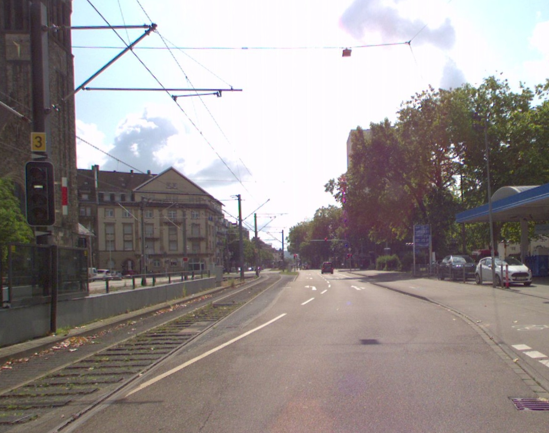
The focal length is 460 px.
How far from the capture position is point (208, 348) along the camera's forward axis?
8509mm

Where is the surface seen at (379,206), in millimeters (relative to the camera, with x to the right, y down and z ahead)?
(12668, -1126, 53118)

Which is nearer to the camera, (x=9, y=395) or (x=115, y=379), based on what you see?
(x=9, y=395)

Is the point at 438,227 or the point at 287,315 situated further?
the point at 438,227

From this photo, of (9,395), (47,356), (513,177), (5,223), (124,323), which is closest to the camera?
(9,395)

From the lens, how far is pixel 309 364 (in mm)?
6855

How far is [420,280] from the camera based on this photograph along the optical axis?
3026 centimetres

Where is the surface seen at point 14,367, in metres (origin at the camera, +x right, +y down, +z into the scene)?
(-4.02, 2.39, 7.77)

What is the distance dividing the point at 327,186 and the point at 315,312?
136 feet

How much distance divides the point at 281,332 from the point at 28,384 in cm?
496

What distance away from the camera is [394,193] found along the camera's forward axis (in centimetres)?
5018

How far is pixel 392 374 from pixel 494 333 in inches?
164

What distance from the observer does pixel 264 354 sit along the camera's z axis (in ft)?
25.2

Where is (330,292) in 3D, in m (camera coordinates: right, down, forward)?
(2.96, 3.82, 22.82)

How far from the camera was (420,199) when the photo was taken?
5561 cm

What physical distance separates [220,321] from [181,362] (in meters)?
5.32

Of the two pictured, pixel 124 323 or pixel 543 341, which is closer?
pixel 543 341

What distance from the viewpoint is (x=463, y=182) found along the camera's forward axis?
164 feet

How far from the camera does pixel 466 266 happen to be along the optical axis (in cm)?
2381

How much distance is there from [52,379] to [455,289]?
59.5 feet

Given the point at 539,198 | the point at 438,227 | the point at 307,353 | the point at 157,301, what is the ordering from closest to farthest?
the point at 307,353, the point at 157,301, the point at 539,198, the point at 438,227

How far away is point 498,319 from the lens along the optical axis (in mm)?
10764

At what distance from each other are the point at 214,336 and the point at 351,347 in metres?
3.27
